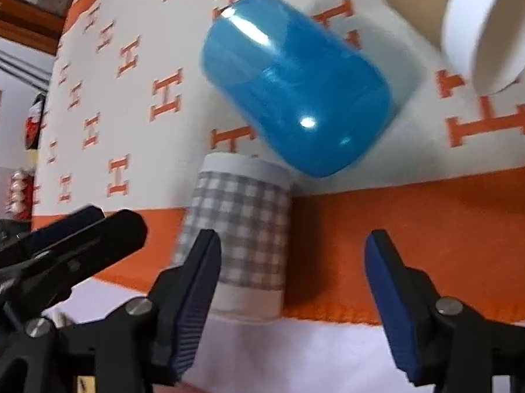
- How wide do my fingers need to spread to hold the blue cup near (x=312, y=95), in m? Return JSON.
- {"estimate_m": 0.063}
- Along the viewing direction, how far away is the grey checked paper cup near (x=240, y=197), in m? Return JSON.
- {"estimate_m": 0.182}
